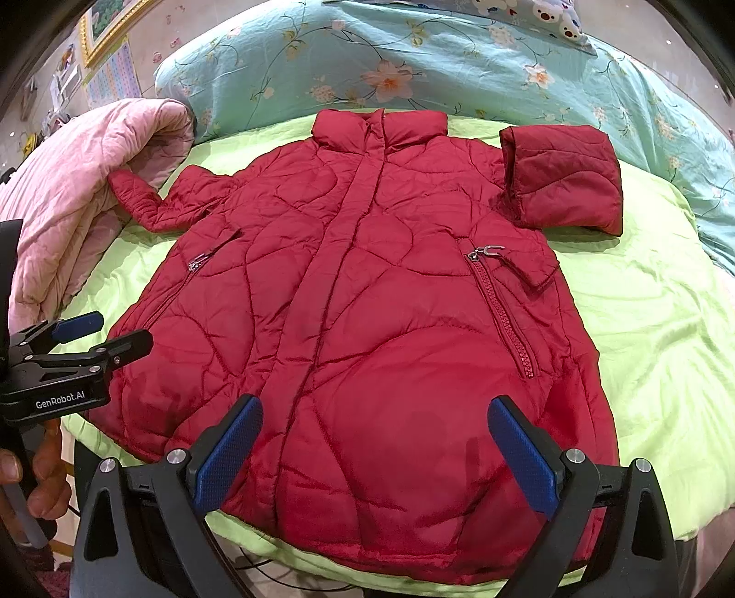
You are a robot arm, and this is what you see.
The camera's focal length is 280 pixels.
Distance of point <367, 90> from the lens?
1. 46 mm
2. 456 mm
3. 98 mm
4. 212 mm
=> 2
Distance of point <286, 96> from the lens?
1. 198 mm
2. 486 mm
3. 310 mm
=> 2
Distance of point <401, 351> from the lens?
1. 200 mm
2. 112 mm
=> 1
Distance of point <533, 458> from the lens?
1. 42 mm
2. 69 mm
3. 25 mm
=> 2
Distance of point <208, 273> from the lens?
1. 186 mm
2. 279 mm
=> 2
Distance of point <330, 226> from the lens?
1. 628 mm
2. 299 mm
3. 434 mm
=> 2
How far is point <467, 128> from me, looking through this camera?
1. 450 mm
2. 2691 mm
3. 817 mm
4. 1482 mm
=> 1
